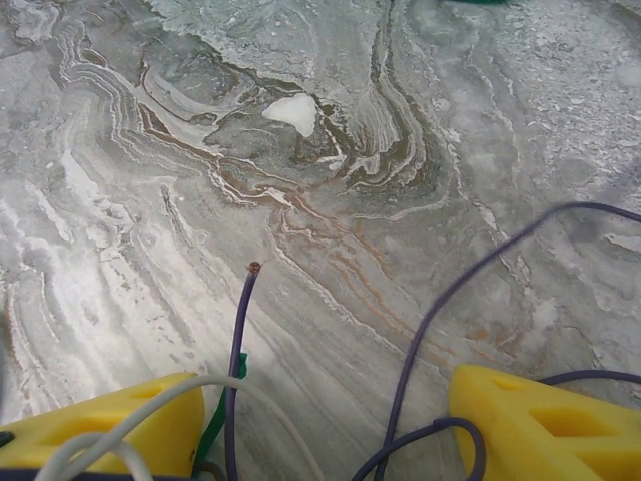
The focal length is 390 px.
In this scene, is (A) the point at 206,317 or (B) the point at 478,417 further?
(A) the point at 206,317

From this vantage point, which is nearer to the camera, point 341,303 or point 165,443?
point 165,443

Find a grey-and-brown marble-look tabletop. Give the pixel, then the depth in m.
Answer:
(300,180), 0.130 m

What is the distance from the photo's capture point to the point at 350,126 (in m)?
0.139

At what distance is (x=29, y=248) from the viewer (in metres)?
0.123

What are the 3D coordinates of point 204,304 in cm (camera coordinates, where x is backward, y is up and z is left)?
(-11.1, -1.8, 3.3)

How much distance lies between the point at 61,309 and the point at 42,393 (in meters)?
0.023

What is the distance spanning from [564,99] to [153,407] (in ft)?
0.526

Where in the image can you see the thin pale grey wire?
(150, 404)

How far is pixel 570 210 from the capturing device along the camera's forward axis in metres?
0.120

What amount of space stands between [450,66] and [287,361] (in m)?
0.125

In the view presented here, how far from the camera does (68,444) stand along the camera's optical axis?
0.061 meters

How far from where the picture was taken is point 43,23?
0.177 metres

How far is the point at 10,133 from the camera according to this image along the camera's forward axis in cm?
14.6

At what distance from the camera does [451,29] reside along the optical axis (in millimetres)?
161

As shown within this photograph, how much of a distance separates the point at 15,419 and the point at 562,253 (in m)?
0.155

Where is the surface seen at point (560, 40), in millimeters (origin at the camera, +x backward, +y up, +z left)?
(-155, 80, -96)

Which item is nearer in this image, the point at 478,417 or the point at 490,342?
the point at 478,417

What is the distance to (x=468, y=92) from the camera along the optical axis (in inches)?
5.68
